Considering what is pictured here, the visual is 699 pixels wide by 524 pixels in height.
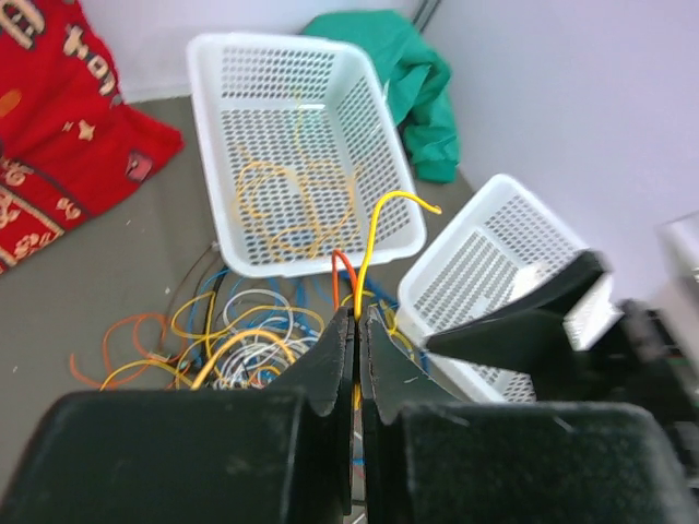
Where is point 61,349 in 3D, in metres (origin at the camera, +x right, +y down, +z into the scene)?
(-0.322, 0.096, 0.463)

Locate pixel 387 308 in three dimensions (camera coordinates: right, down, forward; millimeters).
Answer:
(47, 68, 634)

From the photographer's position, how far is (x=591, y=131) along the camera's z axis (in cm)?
67.6

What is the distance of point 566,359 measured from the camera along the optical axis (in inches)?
10.49

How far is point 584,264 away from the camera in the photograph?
25.6 centimetres

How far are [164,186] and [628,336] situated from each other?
0.570 meters

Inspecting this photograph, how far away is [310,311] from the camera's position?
59.1 cm

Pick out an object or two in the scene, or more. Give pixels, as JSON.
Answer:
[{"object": "orange cable", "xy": [335, 286]}, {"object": "yellow cable", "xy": [372, 235]}]

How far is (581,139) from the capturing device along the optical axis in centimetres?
69.2

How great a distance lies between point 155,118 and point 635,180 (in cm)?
73.6

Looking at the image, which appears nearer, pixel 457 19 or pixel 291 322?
pixel 291 322

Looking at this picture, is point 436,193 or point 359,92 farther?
point 436,193

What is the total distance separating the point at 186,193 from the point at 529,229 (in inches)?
22.02

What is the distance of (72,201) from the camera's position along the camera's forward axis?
484mm

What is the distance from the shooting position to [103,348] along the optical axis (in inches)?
18.85

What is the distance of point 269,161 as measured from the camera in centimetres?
64.5

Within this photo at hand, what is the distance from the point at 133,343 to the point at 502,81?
2.382 feet

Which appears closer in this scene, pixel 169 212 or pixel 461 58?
pixel 169 212
